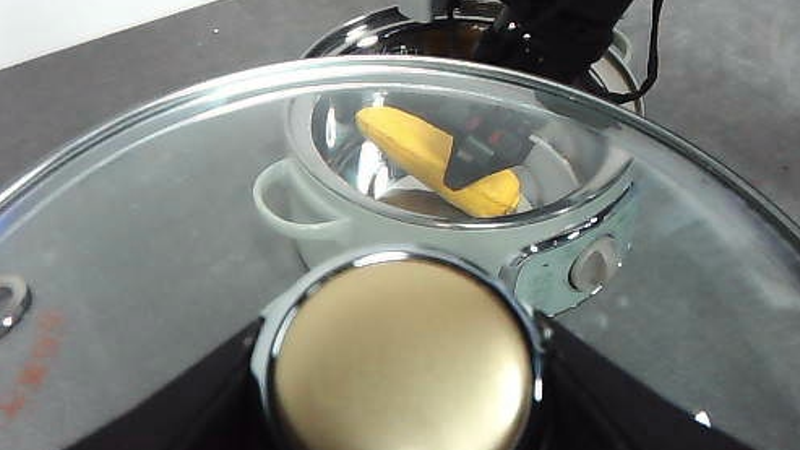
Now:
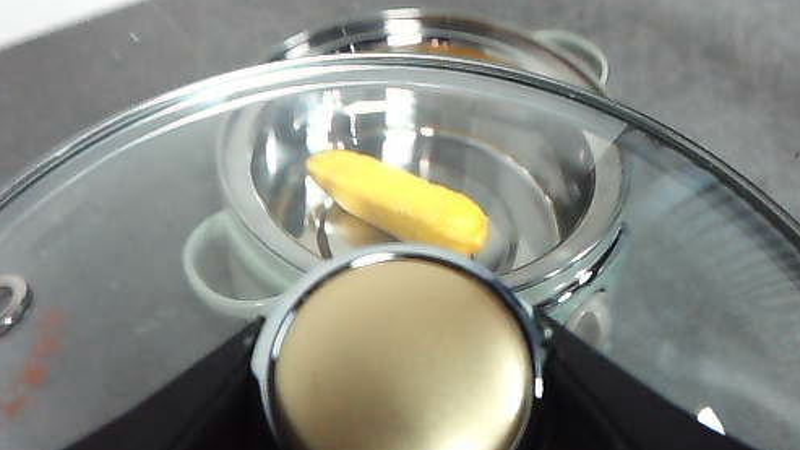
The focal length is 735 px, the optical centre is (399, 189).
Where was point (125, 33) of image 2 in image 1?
[208, 27]
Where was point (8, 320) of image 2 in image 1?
moved
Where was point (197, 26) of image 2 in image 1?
[270, 22]
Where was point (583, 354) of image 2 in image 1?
on the gripper
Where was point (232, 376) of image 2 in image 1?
on the gripper
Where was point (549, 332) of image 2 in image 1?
on the gripper
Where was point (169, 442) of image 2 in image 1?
on the gripper
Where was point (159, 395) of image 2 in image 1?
on the gripper
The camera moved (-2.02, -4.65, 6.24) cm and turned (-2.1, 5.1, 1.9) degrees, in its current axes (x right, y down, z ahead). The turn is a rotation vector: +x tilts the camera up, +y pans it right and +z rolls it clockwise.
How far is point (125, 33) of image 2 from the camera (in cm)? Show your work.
Match in image 1: (208, 27)
Lens distortion: small
Corrected for the turn = (208, 27) rotated by (2.1, -5.1, -1.9) degrees = (128, 1)
Shift in y = 1 - 33 = -32 px
Pixels from centre = 1 - 189 = -188 px
Depth = (focal length * move down - pixels from centre * move ahead) / shift = (735 * (-4.65) - (-188) * 6.24) / (-32) = (-3417.75 - (-1173.12)) / (-32) = -2244.63 / (-32) = 70.1 cm
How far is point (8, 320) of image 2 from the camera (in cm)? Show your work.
Match in image 1: it moved, so can't triangulate
Depth by eye ~ 17.3 cm
